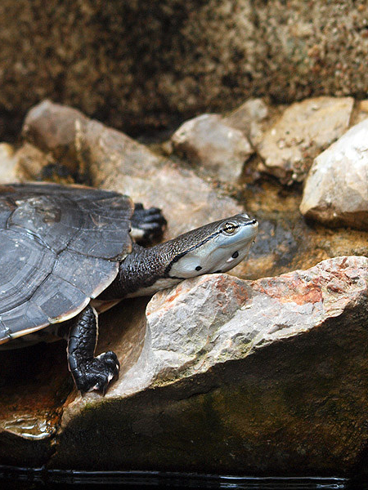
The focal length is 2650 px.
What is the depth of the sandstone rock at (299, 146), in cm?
230.0
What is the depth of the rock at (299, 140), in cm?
230.0
